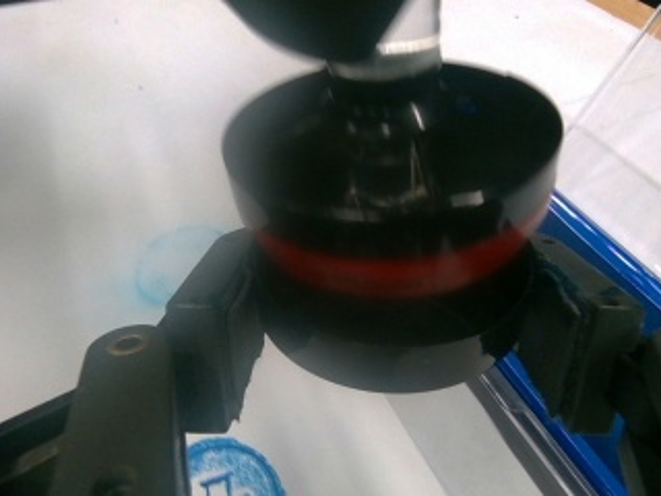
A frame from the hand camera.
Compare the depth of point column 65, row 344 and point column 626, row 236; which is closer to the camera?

point column 65, row 344

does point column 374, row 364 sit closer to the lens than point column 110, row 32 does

yes

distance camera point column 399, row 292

around 72 millimeters

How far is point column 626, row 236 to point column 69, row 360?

around 253 millimeters

